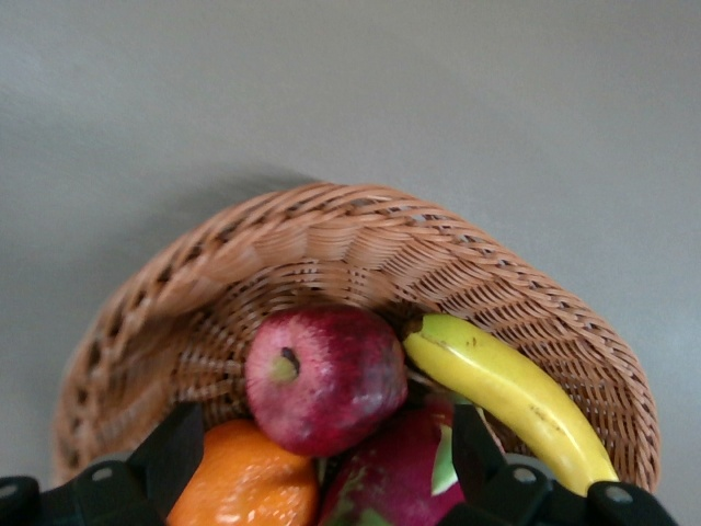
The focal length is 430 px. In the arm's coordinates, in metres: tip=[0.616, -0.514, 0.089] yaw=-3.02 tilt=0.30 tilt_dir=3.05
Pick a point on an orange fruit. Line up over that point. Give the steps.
Orange fruit: pixel (245, 482)
Where the gripper would land: (319, 411)
Error right in the picture ≈ -0.032 m
Error up in the picture ≈ -0.035 m
Picture right, in the arm's axes = (cos(yaw), sin(yaw)) = (cos(-3.02), sin(-3.02)) = (-0.993, -0.121)
Picture up, in the arm's axes = (-sin(yaw), cos(yaw)) = (0.121, -0.993)
Move = error right × picture right + error up × picture up = -0.032 × (-0.993, -0.121) + (-0.035) × (0.121, -0.993) = (0.028, 0.039) m
New position = tip + move = (0.616, -0.514) + (0.028, 0.039) = (0.644, -0.475) m
Distance to move = √(0.028² + 0.039²) = 0.048 m
Lined up before moving (within 0.02 m)? 0.048 ≥ 0.02, so no
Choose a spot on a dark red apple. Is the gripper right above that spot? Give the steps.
Dark red apple: pixel (322, 378)
Where the gripper would land: (319, 411)
Error right in the picture ≈ 0.003 m
Error up in the picture ≈ 0.014 m
Picture right, in the arm's axes = (cos(yaw), sin(yaw)) = (cos(-3.02), sin(-3.02)) = (-0.993, -0.121)
Picture up, in the arm's axes = (-sin(yaw), cos(yaw)) = (0.121, -0.993)
Move = error right × picture right + error up × picture up = 0.003 × (-0.993, -0.121) + 0.014 × (0.121, -0.993) = (-0.001, -0.014) m
New position = tip + move = (0.616, -0.514) + (-0.001, -0.014) = (0.615, -0.528) m
Distance to move = √((-0.001)² + (-0.014)²) = 0.014 m
Lined up (within 0.02 m)? 0.014 < 0.02, so yes
